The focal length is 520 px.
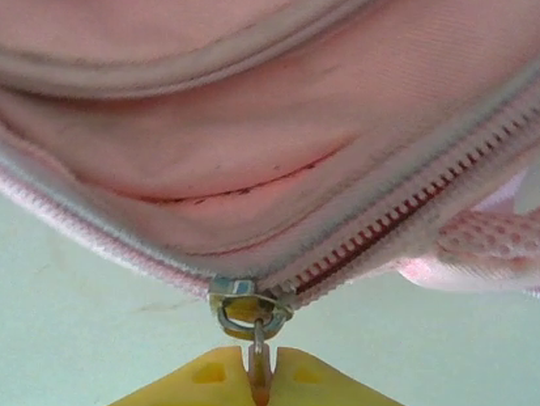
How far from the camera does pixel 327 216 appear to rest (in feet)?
0.358

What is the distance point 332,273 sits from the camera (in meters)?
0.109

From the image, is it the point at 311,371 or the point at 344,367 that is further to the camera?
the point at 344,367

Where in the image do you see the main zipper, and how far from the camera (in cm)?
(426, 202), 10.9 cm

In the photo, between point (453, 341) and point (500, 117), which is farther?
point (453, 341)

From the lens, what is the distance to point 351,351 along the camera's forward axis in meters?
0.182

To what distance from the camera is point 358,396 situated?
0.247ft

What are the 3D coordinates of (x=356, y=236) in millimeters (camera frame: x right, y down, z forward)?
(18, 7, 109)

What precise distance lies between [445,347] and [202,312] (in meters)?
0.086

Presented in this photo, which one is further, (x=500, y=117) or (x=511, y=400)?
(x=511, y=400)

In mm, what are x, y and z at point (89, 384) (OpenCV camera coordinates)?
(-66, 66, 186)

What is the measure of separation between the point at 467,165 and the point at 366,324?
0.288 feet

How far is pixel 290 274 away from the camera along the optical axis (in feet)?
0.353

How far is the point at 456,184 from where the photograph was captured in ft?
0.360

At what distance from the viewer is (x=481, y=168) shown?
11.0cm

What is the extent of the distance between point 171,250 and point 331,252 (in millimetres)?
35

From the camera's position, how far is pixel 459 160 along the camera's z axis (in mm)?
109

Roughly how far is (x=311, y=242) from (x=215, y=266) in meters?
0.021

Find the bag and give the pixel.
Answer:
(230, 38)
